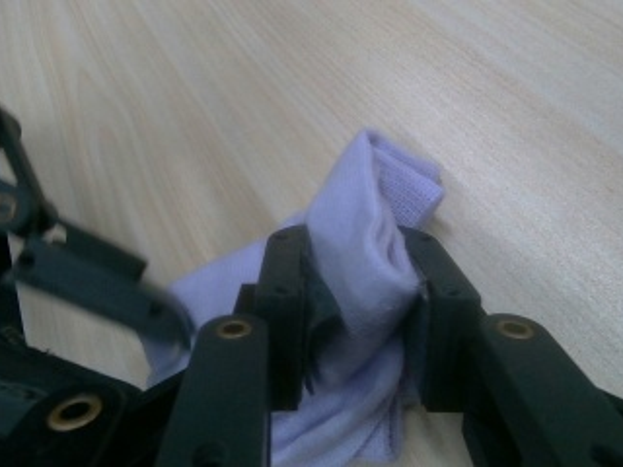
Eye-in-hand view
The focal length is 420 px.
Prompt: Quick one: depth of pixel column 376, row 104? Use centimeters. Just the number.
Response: 13.7

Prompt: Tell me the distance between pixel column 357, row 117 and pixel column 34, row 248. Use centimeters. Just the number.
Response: 9.8

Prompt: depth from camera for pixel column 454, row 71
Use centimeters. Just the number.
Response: 13.0

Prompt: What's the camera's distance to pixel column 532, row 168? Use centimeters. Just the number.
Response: 11.0

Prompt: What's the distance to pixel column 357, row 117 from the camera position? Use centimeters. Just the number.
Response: 13.8

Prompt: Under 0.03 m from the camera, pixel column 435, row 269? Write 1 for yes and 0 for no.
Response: 0

